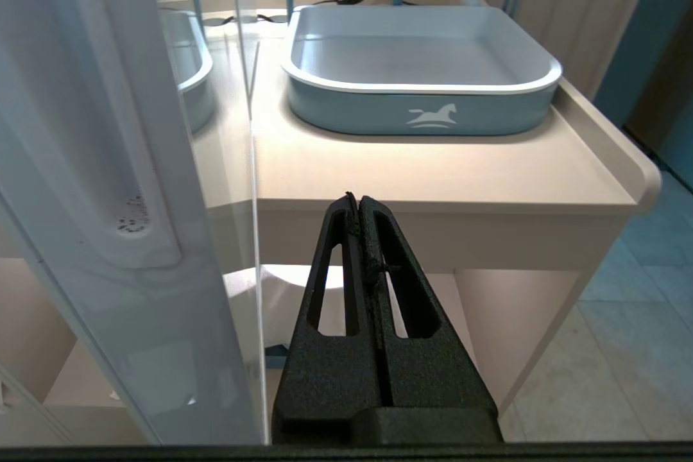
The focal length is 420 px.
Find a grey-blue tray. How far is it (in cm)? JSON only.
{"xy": [418, 64], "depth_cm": 65.5}
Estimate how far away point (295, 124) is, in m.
0.51
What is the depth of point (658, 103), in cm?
209.2
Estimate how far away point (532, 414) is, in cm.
116.7
